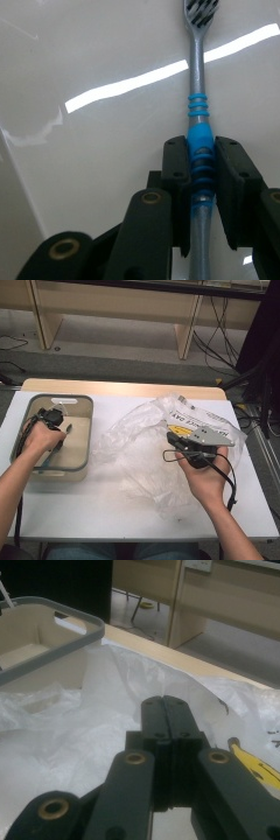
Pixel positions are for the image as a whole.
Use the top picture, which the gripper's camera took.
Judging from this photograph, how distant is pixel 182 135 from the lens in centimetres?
11.2

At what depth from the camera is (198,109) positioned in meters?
0.090

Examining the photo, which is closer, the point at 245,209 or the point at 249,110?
the point at 245,209

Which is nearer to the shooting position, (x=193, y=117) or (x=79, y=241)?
(x=79, y=241)

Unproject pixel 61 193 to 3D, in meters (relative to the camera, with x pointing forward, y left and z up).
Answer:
(0.125, 0.036, -0.025)

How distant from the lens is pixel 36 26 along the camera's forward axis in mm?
122

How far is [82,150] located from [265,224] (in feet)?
0.283

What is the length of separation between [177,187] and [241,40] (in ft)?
0.252

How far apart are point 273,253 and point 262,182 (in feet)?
0.062

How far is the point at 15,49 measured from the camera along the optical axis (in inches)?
4.89

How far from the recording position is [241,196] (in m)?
0.068

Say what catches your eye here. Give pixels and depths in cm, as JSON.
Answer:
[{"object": "toothbrush", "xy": [198, 105], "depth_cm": 9.1}]

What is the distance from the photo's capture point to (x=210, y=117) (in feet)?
0.362

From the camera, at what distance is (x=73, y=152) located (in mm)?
123

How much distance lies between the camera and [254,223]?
0.228ft

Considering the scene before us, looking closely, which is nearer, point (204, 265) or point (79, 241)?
point (79, 241)

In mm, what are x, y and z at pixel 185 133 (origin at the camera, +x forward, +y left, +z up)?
(110, -21, 3)

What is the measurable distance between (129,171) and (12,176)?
54 mm
